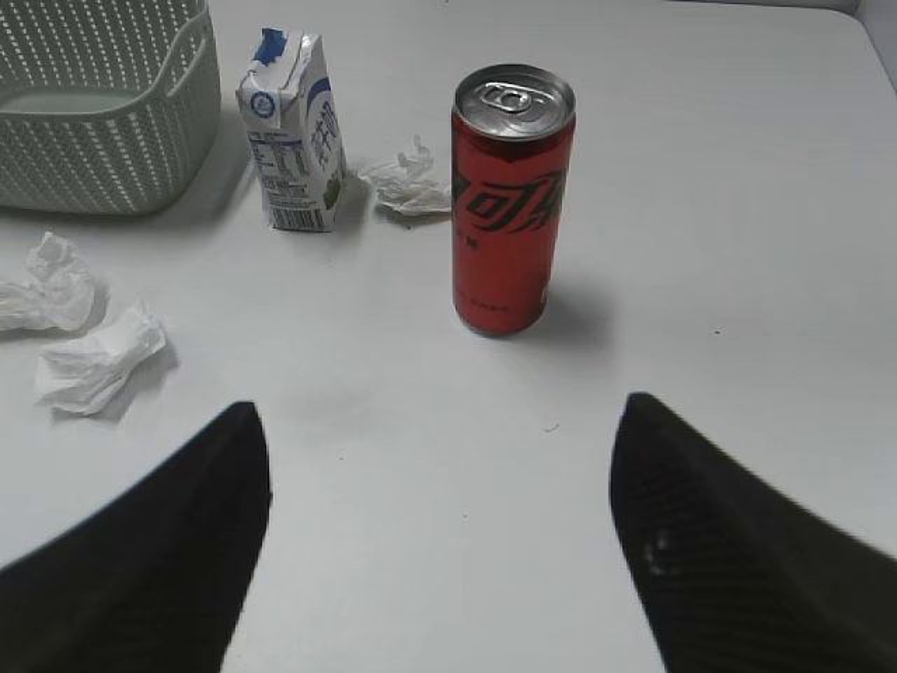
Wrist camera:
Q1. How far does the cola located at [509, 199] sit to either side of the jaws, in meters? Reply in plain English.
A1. For the fingers to line up with the cola located at [509, 199], the hand should shift 0.034 m right.

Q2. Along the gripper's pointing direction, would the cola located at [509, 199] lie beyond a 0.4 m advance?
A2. nope

